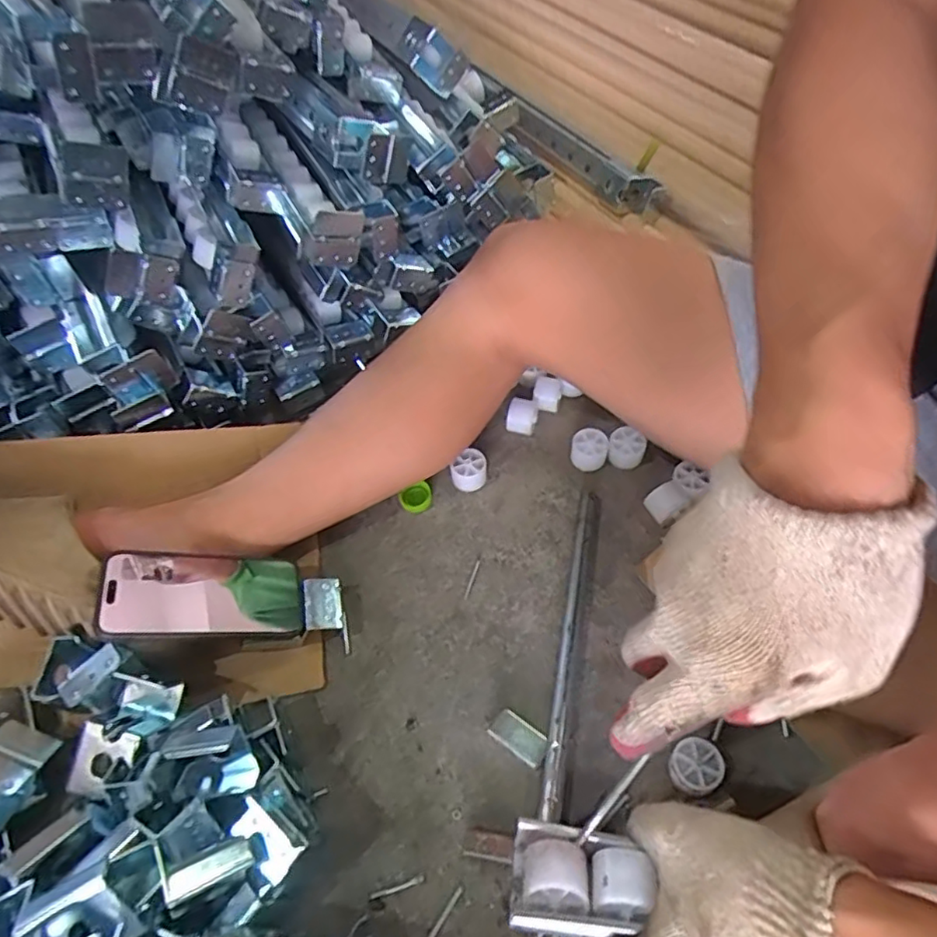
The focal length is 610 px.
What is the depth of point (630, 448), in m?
0.588
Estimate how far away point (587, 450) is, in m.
0.585
